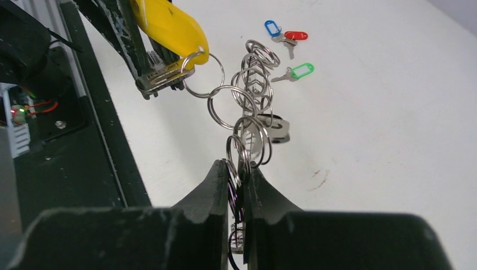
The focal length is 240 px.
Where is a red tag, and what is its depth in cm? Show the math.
Location: (293, 35)
Edges: (284, 35), (307, 36)
Apparent size = sqrt((307 - 284)^2 + (36 - 35)^2) = 23 px
Physical size: about 4.8 cm
Distance from the camera = focal length * physical size / apparent size = 240 * 4.8 / 23 = 50.1 cm
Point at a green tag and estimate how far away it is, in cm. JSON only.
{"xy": [305, 68], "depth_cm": 44.8}
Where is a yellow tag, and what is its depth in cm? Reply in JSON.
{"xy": [169, 26], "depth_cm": 11.0}
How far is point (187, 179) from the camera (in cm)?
35.7
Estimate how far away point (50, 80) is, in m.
0.384
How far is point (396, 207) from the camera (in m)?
0.340
